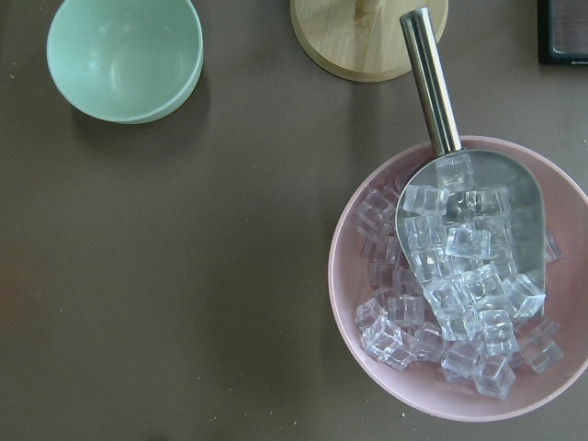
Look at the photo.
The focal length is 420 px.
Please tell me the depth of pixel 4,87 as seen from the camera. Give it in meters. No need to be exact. 0.42 meters
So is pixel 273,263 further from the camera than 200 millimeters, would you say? Yes
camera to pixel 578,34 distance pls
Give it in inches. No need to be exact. 15 inches
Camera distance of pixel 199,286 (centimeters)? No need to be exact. 40 centimeters
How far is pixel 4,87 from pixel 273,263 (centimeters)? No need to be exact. 32 centimeters
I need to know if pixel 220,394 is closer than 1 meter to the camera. Yes
